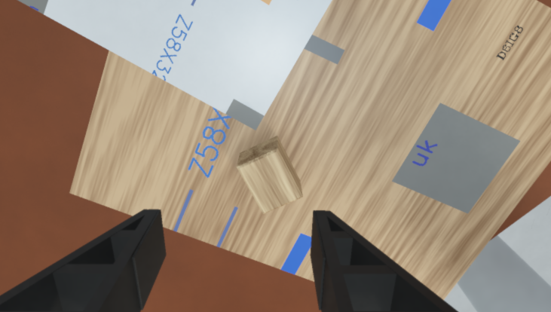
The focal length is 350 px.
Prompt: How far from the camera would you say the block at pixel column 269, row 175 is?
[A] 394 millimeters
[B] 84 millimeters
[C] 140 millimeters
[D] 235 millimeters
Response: D

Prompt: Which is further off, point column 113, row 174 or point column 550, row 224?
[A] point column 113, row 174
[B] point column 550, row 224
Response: B

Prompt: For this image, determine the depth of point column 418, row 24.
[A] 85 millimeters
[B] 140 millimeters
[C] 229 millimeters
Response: C

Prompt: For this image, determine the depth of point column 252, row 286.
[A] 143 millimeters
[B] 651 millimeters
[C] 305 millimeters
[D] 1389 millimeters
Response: C

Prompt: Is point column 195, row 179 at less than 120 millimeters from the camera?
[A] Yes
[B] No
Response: B

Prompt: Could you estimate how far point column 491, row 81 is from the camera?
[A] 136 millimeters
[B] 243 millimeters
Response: B

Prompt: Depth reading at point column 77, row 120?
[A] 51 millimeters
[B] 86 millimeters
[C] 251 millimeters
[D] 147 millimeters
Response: C

